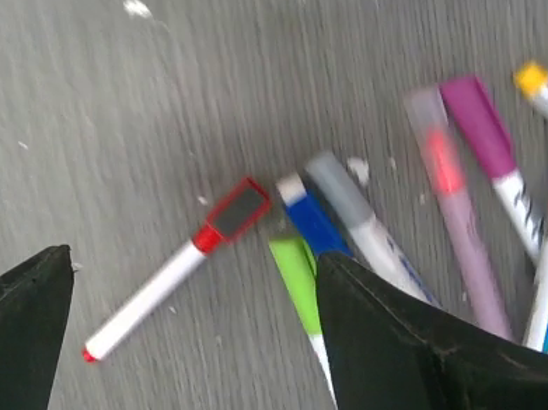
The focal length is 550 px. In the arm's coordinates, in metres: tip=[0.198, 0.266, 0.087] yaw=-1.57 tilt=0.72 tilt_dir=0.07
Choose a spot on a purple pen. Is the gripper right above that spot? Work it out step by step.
Purple pen: at (464, 94)
Spot straight below the gripper: (206, 212)
Error right in the image ~ 0.093 m
Error up in the image ~ 0.046 m
Image right, in the arm's axes = (cos(yaw), sin(yaw)) = (cos(-1.57), sin(-1.57)) = (0.001, -1.000)
Image up, in the arm's axes = (-sin(yaw), cos(yaw)) = (1.000, 0.001)
Move = error right * image right + error up * image up = 0.093 * (0.001, -1.000) + 0.046 * (1.000, 0.001) = (0.046, -0.093) m
Goal = tip + move = (0.198, 0.266) + (0.046, -0.093) = (0.244, 0.173) m
Length of the move = sqrt(0.046**2 + (-0.093)**2) = 0.104 m
Lined up (within 0.02 m)? 0.104 >= 0.02, so no
